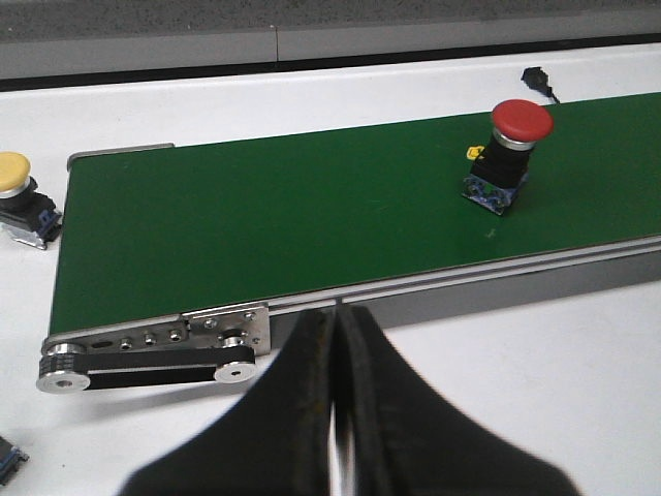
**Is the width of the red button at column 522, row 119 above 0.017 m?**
Yes

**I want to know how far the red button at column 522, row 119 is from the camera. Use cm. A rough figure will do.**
32

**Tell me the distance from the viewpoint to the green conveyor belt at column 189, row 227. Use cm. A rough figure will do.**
35

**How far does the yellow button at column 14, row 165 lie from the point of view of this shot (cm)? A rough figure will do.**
37

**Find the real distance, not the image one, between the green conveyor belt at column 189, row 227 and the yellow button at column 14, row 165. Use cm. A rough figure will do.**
14

